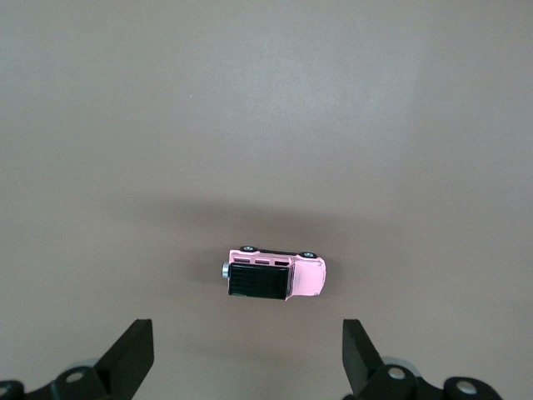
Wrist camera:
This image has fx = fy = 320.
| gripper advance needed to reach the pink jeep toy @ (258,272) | 22.3 centimetres |
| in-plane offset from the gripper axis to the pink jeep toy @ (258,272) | 0.3 centimetres to the left; 4.1 centimetres down |
